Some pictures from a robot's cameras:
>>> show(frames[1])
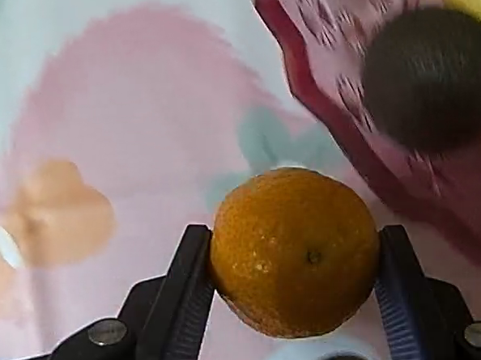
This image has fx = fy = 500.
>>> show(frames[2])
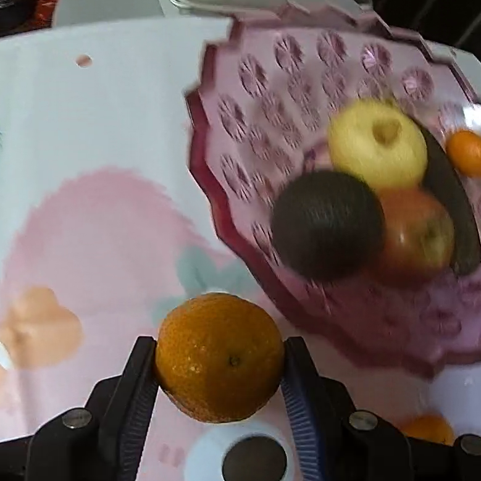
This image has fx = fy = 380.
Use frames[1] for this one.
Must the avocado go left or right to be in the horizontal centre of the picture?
Left.
